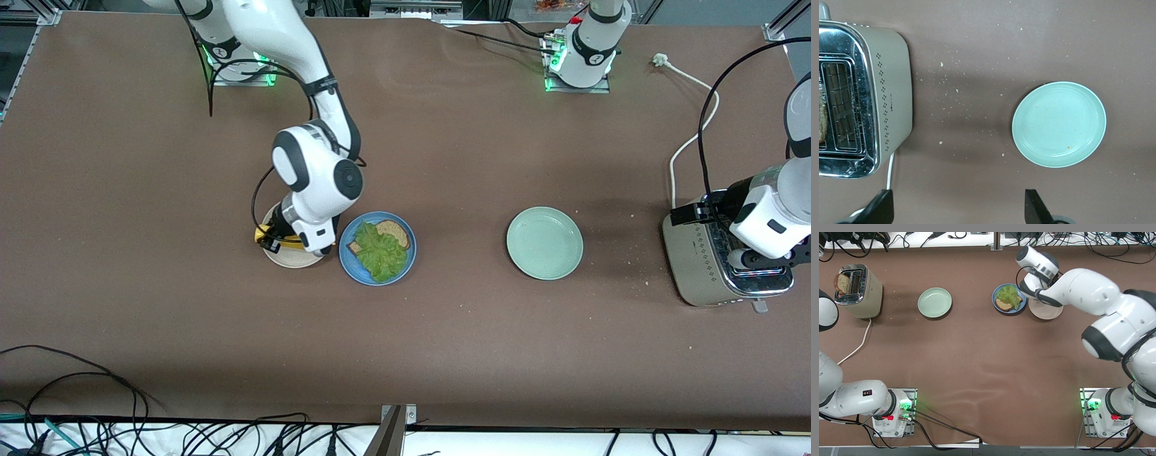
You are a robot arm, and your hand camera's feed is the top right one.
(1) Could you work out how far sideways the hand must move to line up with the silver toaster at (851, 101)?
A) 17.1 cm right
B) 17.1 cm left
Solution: B) 17.1 cm left
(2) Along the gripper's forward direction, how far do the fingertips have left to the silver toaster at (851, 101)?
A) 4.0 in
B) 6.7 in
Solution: B) 6.7 in
